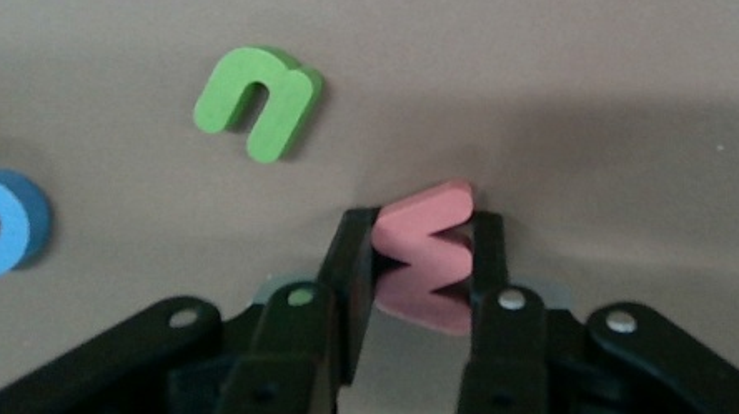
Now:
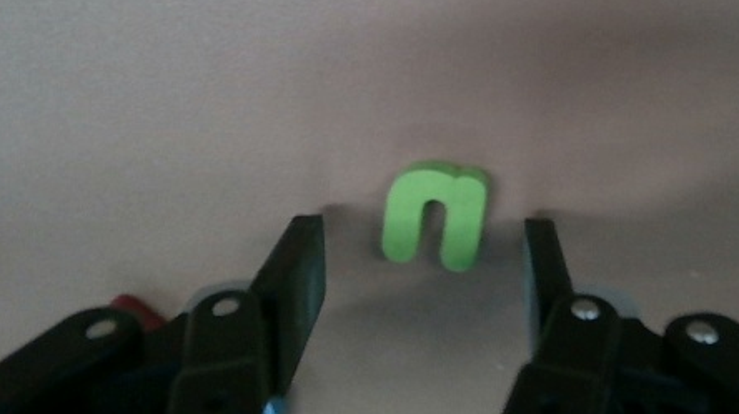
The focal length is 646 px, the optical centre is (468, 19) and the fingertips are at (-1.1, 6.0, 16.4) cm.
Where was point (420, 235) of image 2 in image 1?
[234, 112]
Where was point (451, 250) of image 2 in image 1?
[260, 136]
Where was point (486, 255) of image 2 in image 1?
[294, 158]
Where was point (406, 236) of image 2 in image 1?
[220, 109]
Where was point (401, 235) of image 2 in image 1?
[216, 106]
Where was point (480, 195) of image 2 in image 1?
[306, 94]
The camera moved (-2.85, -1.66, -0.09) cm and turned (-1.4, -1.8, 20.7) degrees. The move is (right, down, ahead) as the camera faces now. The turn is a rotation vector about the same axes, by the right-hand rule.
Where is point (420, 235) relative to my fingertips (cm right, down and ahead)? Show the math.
Same point in image 1: (234, 112)
Lens distortion: small
With the camera's turn undone = (234, 112) rotated by (1.4, 1.8, -20.7) degrees = (302, 167)
Parallax in x = 302 - 420 = -118 px
Pixels from centre = 302 - 468 = -166 px
Depth = (focal length * move right - pixels from centre * move ahead) / parallax = (646 * (-2.85) - (-166) * (-0.09)) / (-118) = (-1841.1 - 14.94) / (-118) = -1856.04 / (-118) = 15.7 cm
Right of the camera = (x - centre x) * depth / focal length = (420 - 468) * 15.7 / 646 = -1.2 cm
Down from the camera = (y - centre y) * depth / focal length = (235 - 19) * 15.7 / 646 = 5.2 cm
Offset = (right, down, depth) - fingertips = (-1.2, 5.2, 15.7) - (-1.1, 6.0, 16.4) = (-0.1, -0.8, -0.7) cm
If I closed now, would that point be between the fingertips? yes
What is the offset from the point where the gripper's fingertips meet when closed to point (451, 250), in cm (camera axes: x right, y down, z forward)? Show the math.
Same point in image 1: (260, 136)
Lens distortion: small
With the camera's turn undone = (260, 136) rotated by (1.4, 1.8, -20.7) degrees = (334, 181)
Parallax in x = 334 - 451 = -117 px
Pixels from centre = 334 - 468 = -134 px
Depth = (focal length * move right - pixels from centre * move ahead) / parallax = (646 * (-2.85) - (-134) * (-0.09)) / (-117) = (-1841.1 - 12.06) / (-117) = -1853.16 / (-117) = 15.8 cm
Right of the camera = (x - centre x) * depth / focal length = (451 - 468) * 15.8 / 646 = -0.4 cm
Down from the camera = (y - centre y) * depth / focal length = (250 - 19) * 15.8 / 646 = 5.6 cm
Offset = (right, down, depth) - fingertips = (-0.4, 5.6, 15.8) - (-1.1, 6.0, 16.4) = (0.7, -0.4, -0.6) cm
If I closed now, would that point be between the fingertips? yes
